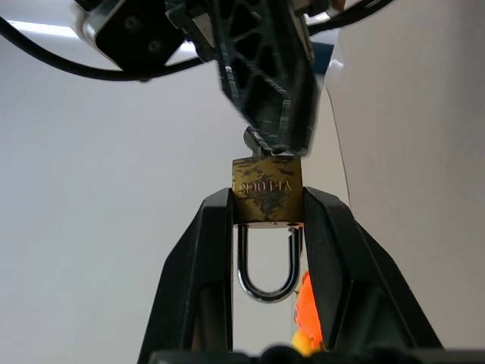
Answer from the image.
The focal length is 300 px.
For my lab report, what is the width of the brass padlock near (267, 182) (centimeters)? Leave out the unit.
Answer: 2.3
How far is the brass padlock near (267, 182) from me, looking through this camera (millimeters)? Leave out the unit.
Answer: 97
